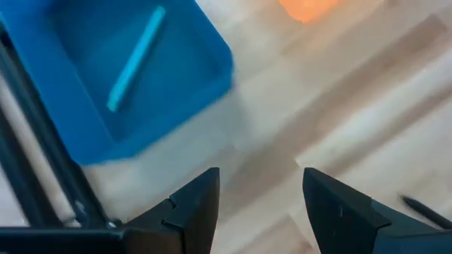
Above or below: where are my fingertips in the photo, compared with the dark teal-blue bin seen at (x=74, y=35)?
below
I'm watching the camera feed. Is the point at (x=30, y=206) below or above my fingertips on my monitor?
below
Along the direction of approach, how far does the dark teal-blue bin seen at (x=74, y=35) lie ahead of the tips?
about 26.2 cm
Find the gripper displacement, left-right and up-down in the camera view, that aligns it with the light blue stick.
left 14.6 cm and up 4.3 cm
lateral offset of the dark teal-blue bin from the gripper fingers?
left 24.3 cm
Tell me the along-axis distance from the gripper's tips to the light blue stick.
about 22.6 cm
